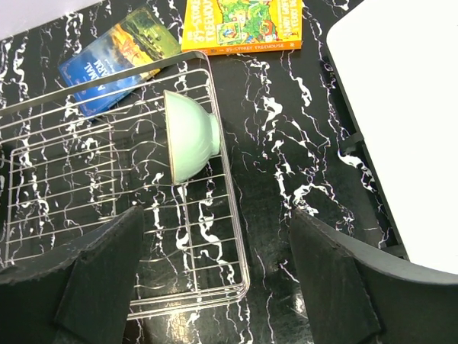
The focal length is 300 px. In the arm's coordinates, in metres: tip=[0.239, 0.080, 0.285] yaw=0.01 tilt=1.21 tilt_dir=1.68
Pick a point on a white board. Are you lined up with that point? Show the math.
White board: at (405, 120)
Where the gripper would land, going straight down: (268, 254)
Gap right in the image ≈ 0.176 m
Gap up in the image ≈ 0.144 m
Image right, in the arm's axes = (cos(yaw), sin(yaw)) = (cos(0.01), sin(0.01)) = (1.000, 0.010)
Image up, in the arm's axes = (-sin(yaw), cos(yaw)) = (-0.010, 1.000)
Move = gap right × image right + gap up × image up = 0.176 × (1.000, 0.010) + 0.144 × (-0.010, 1.000) = (0.175, 0.146) m
New position = tip + move = (0.239, 0.080) + (0.175, 0.146) = (0.414, 0.226) m
Length of the move = √(0.175² + 0.146²) = 0.228 m
Lined up (within 0.02 m)? 0.228 ≥ 0.02, so no
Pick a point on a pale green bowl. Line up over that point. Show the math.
Pale green bowl: at (191, 135)
Where the gripper would land, going straight down: (268, 254)
Gap right in the image ≈ -0.068 m
Gap up in the image ≈ 0.125 m
Image right, in the arm's axes = (cos(yaw), sin(yaw)) = (cos(0.01), sin(0.01)) = (1.000, 0.010)
Image up, in the arm's axes = (-sin(yaw), cos(yaw)) = (-0.010, 1.000)
Move = gap right × image right + gap up × image up = -0.068 × (1.000, 0.010) + 0.125 × (-0.010, 1.000) = (-0.069, 0.124) m
New position = tip + move = (0.239, 0.080) + (-0.069, 0.124) = (0.170, 0.204) m
Length of the move = √((-0.069)² + 0.124²) = 0.142 m
Lined up before the move (within 0.02 m)? 0.142 ≥ 0.02, so no
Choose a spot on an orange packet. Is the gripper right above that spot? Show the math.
Orange packet: at (241, 17)
Where the gripper would land, going straight down: (268, 254)
Gap right in the image ≈ -0.018 m
Gap up in the image ≈ 0.377 m
Image right, in the arm's axes = (cos(yaw), sin(yaw)) = (cos(0.01), sin(0.01)) = (1.000, 0.010)
Image up, in the arm's axes = (-sin(yaw), cos(yaw)) = (-0.010, 1.000)
Move = gap right × image right + gap up × image up = -0.018 × (1.000, 0.010) + 0.377 × (-0.010, 1.000) = (-0.022, 0.377) m
New position = tip + move = (0.239, 0.080) + (-0.022, 0.377) = (0.217, 0.457) m
Length of the move = √((-0.022)² + 0.377²) = 0.378 m
Lined up (within 0.02 m)? 0.378 ≥ 0.02, so no
